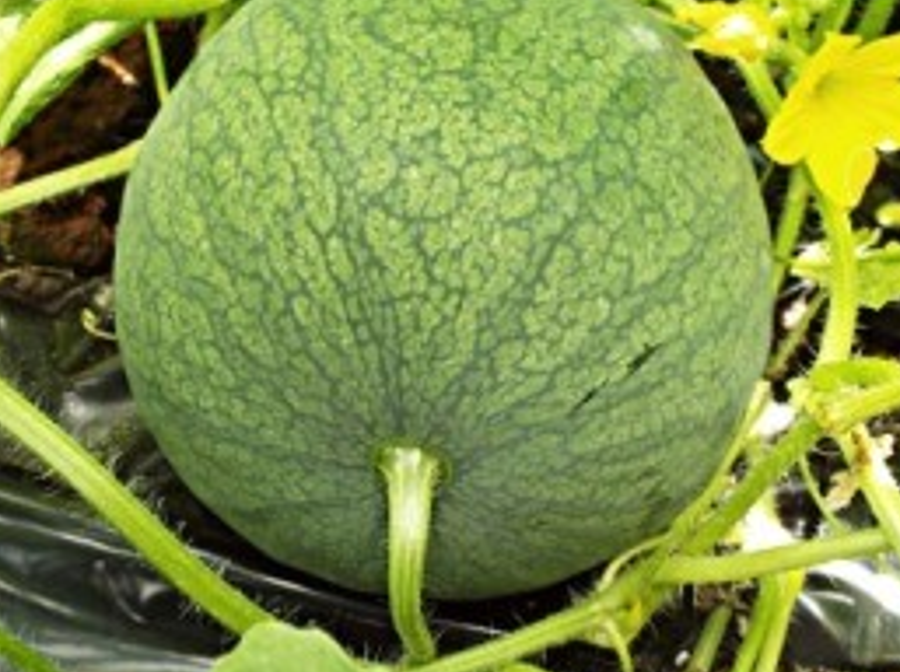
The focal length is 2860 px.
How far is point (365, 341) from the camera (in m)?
0.708
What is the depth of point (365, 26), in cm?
72.4
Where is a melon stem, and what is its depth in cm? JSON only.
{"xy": [411, 544], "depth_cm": 71.1}
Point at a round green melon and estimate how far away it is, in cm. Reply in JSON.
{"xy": [446, 267], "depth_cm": 70.2}
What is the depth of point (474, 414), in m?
0.715
